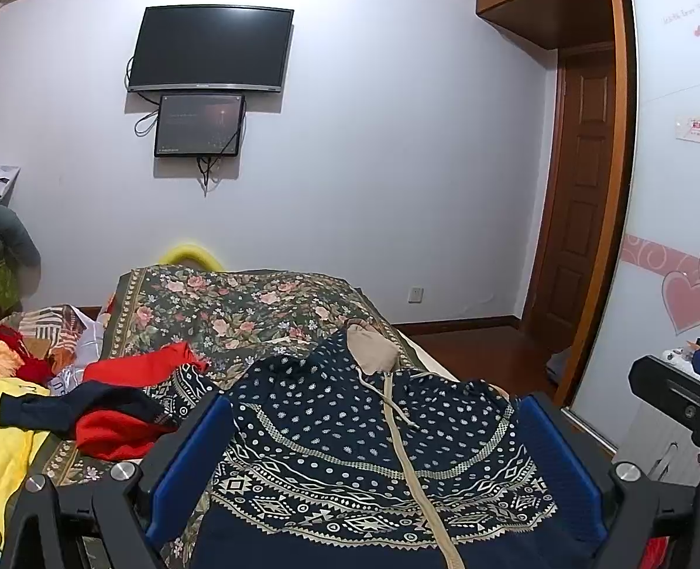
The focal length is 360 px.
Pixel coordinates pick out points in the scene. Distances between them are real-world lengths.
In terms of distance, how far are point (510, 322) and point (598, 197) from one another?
3.607 ft

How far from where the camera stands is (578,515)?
0.213 feet

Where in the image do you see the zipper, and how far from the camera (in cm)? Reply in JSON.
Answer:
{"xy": [425, 505], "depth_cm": 31.9}

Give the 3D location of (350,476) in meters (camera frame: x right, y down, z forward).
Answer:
(-0.002, 0.223, 0.376)

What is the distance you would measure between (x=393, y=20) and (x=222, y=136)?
1091 mm

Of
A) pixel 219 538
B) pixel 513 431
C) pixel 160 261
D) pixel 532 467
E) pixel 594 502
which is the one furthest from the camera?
pixel 160 261

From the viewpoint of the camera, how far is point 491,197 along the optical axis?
80.89 inches

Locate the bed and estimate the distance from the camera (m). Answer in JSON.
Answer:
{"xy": [234, 305], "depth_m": 0.906}

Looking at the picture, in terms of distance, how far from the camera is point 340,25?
4.825 feet

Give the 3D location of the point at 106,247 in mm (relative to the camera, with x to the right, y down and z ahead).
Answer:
(-1191, -185, 1450)

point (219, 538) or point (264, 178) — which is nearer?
point (219, 538)

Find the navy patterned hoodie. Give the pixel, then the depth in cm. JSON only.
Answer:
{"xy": [375, 481], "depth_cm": 37.0}

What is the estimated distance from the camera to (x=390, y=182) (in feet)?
6.00

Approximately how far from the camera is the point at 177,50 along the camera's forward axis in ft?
4.03

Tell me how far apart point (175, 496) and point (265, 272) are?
3.495ft

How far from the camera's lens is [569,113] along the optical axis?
1.80 m

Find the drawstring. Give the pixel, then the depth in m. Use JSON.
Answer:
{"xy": [393, 405], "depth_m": 0.567}

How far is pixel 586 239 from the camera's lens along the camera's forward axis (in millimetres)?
1770

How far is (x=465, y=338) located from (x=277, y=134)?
161.1 centimetres

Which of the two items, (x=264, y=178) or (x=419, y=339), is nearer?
(x=264, y=178)

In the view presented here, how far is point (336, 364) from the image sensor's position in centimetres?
64.0
